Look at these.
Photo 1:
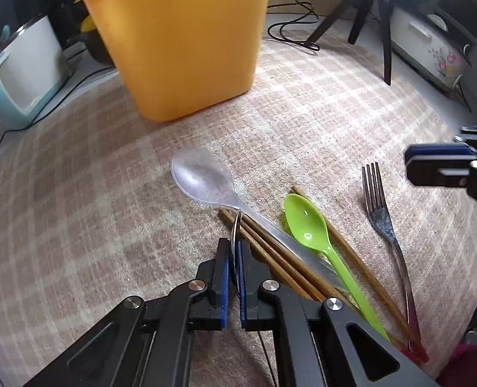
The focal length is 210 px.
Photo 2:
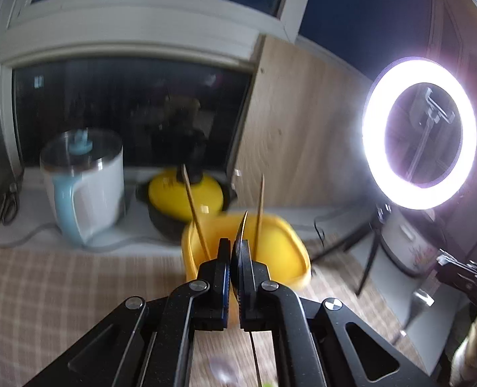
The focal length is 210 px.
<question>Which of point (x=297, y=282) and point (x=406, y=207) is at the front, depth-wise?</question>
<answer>point (x=297, y=282)</answer>
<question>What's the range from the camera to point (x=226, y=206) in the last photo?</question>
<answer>39.9 centimeters</answer>
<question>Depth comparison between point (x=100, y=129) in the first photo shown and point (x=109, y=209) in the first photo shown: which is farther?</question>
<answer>point (x=100, y=129) in the first photo shown</answer>
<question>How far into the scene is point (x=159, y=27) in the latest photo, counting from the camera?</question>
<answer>26.9 centimeters</answer>
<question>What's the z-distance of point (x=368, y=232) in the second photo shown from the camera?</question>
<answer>35.6 centimeters</answer>
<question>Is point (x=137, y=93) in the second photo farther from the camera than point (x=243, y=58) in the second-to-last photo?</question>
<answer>yes</answer>
